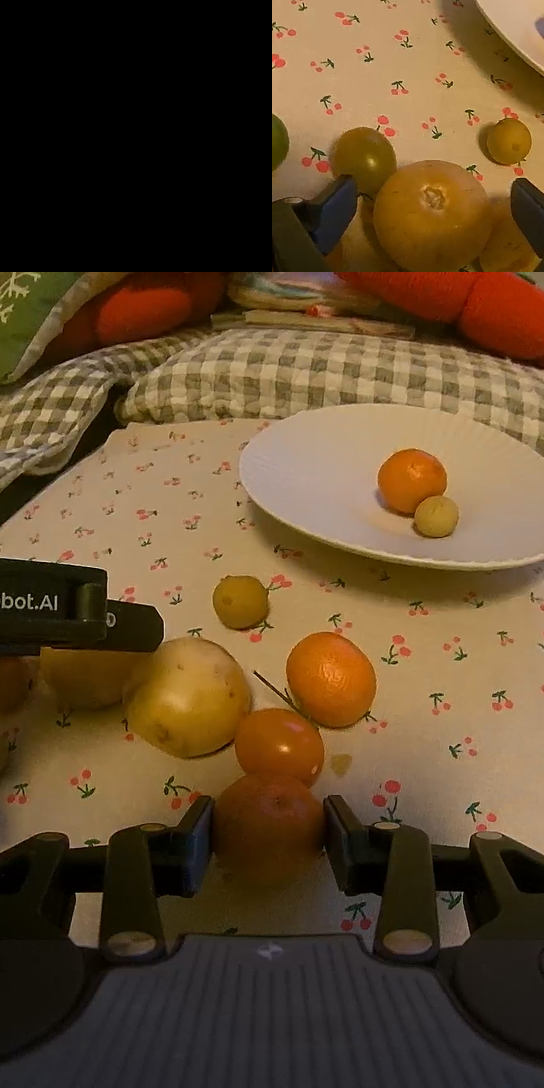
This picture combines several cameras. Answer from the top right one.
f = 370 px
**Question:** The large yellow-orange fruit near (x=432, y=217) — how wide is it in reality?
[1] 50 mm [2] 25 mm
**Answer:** 1

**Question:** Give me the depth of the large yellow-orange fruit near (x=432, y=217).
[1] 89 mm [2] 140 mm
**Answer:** 2

